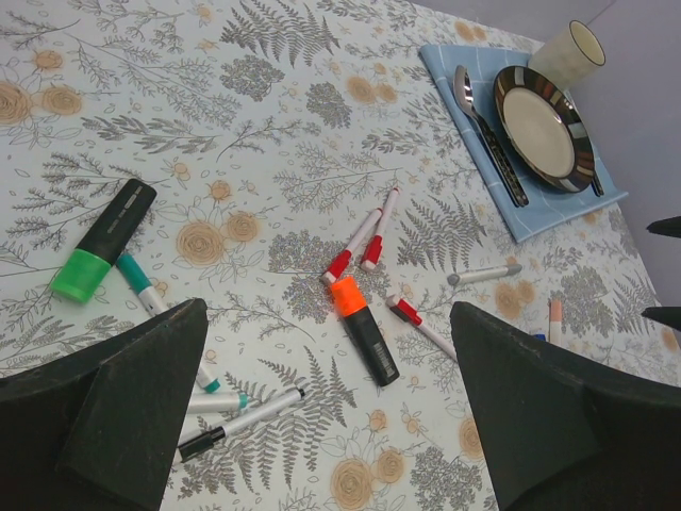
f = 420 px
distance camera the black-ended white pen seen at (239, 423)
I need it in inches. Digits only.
12.2
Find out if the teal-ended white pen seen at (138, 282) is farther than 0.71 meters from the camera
no
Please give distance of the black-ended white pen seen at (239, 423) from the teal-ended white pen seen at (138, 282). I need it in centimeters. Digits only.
13.0
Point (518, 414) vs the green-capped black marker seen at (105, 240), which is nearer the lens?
point (518, 414)
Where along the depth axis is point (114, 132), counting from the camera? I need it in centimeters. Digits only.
34.8
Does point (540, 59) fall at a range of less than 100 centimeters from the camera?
yes
